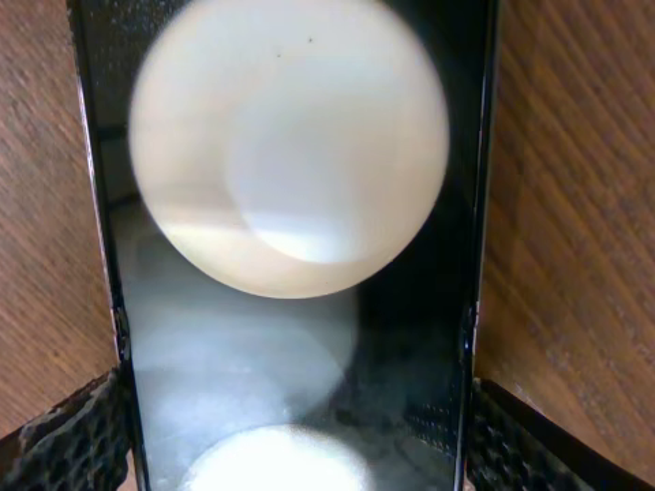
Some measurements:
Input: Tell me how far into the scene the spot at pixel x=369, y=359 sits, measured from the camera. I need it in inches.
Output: About 3.6 in from the camera.
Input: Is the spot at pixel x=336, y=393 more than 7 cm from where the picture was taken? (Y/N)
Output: Y
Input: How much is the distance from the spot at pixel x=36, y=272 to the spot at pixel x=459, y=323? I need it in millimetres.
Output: Roughly 89 mm in a straight line.
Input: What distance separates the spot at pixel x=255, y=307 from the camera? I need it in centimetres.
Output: 8.7 cm, roughly.
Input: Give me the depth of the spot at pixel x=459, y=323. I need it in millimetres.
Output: The spot at pixel x=459, y=323 sits about 90 mm away.
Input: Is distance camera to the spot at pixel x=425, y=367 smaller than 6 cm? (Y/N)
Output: N
